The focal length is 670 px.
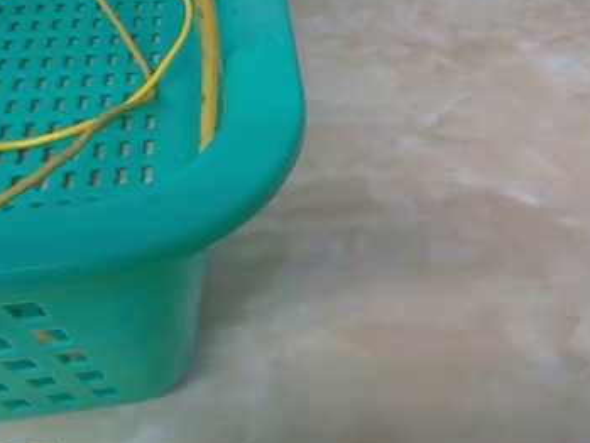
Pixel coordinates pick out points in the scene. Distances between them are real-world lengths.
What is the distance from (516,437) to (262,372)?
75mm

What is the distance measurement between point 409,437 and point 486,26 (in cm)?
22.2

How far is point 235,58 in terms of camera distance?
0.128 m

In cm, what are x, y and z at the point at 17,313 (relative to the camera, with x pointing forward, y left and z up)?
(13.5, 5.2, -1.8)

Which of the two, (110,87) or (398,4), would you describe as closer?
(110,87)

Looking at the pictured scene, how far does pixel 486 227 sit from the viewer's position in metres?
0.232

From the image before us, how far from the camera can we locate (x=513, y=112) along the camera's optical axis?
0.909ft

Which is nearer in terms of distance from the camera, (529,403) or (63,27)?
(529,403)

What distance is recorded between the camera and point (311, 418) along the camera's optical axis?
187 mm

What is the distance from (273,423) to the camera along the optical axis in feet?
0.612

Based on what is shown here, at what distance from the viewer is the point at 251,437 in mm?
184

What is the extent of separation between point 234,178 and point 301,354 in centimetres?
10.7

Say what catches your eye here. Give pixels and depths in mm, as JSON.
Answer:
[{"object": "teal basket", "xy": [103, 239], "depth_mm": 98}]

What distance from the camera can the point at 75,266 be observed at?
97 mm

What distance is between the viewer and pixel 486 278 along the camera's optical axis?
0.217 m

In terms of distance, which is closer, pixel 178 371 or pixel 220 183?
pixel 220 183

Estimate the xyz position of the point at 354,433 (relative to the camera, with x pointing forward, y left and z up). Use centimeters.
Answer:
(18.3, -1.6, -5.9)
